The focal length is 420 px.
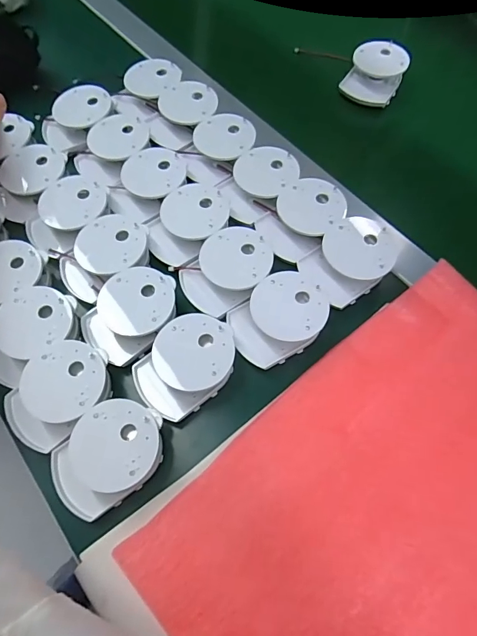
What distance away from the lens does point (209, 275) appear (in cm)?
36.1

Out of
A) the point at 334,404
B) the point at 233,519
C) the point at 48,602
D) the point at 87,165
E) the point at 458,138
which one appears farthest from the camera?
the point at 458,138

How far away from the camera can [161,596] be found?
0.274m

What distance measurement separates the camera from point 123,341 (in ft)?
1.170

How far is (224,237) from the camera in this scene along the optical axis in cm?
37.6

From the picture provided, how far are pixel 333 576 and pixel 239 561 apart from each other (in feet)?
0.206

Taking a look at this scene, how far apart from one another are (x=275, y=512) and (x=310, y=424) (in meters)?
0.068

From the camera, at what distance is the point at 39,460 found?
0.319 m

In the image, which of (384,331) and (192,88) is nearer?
(384,331)

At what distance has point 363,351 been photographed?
0.349 m

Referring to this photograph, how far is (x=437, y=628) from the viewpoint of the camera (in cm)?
26.2

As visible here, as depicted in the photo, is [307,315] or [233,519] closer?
[233,519]

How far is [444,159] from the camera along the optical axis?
2.280 ft

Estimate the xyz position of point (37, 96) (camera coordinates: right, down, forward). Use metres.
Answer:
(-0.250, -0.276, 0.530)

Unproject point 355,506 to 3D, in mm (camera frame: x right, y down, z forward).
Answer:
(83, 133, 300)

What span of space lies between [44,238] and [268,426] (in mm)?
278

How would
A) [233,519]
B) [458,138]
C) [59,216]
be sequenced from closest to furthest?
[233,519] < [59,216] < [458,138]

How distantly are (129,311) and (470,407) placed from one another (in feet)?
0.908

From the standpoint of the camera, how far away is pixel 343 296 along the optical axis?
0.372m

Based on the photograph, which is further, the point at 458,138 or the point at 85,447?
the point at 458,138

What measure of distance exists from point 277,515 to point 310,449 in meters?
0.052

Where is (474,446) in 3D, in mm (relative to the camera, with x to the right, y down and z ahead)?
(173, 94, 310)

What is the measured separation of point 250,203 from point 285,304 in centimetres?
12.8
